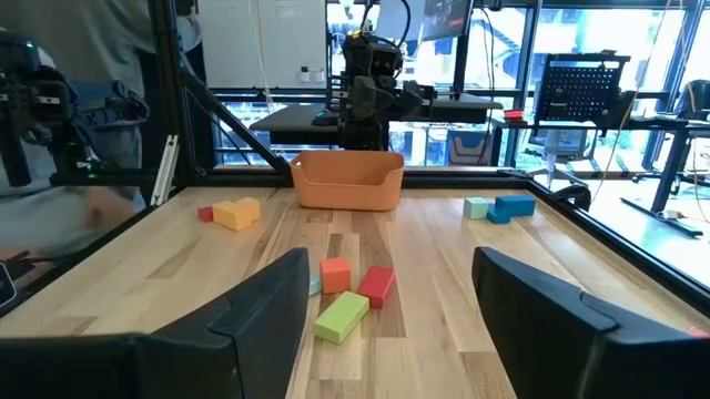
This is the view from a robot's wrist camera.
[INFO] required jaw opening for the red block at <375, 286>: 3.2 cm
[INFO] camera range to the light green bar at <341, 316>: 34.7 cm
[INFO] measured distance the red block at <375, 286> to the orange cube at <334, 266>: 5.1 cm
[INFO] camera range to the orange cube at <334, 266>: 40.7 cm
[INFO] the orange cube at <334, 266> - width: 3.2 cm
